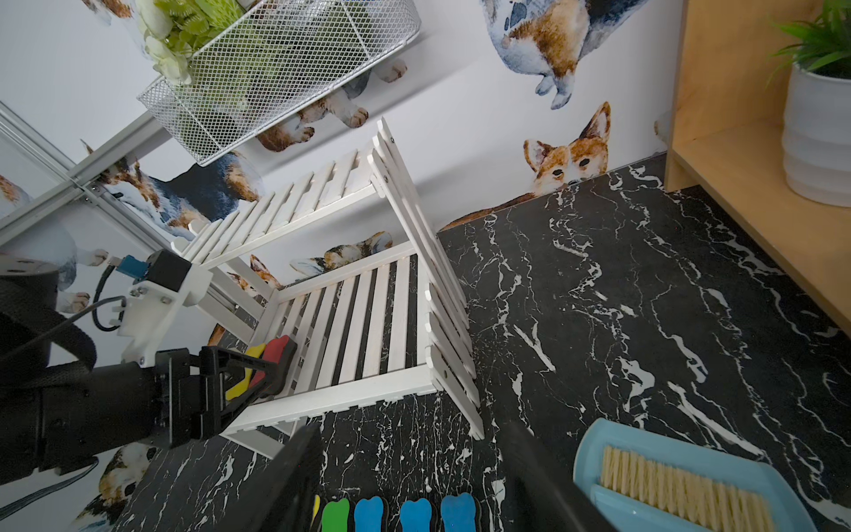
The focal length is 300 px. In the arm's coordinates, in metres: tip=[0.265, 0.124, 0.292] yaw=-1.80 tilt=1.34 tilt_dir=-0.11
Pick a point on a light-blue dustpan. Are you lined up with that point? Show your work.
Light-blue dustpan: at (751, 475)
Where the gripper would land if it went straight down: below the picture
Offset right in the picture ~ 0.170 m
Offset up in the picture ~ 0.044 m
Picture right, in the arm's axes = (cos(yaw), sin(yaw)) = (cos(-1.80), sin(-1.80)) = (-0.227, -0.974)
Picture up, in the arm's axes = (-sin(yaw), cos(yaw)) = (0.974, -0.227)
Move = offset right * picture right + offset up * picture up = 0.170 * (-0.227, -0.974) + 0.044 * (0.974, -0.227) = (0.004, -0.176) m
New position = tip + move = (0.265, 0.124) + (0.004, -0.176) = (0.269, -0.052) m
Length of the move = sqrt(0.004**2 + (-0.176)**2) = 0.176 m
Lined up (within 0.02 m)? 0.176 >= 0.02, so no
